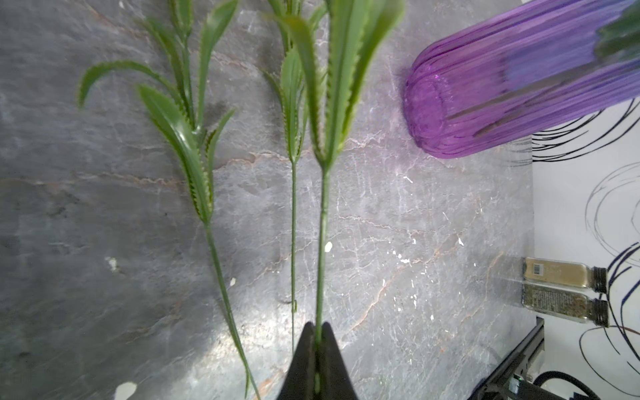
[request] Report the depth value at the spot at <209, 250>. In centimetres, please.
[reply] That's 11.2 cm.
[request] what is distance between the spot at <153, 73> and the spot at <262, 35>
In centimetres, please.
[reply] About 6.5 cm.
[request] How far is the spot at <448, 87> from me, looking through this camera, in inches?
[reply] Somewhere near 7.2 in.
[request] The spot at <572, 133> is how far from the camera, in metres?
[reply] It's 0.535 m away.
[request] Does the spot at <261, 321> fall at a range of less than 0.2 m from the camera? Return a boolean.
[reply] True
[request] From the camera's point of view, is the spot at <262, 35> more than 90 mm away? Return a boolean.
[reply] True
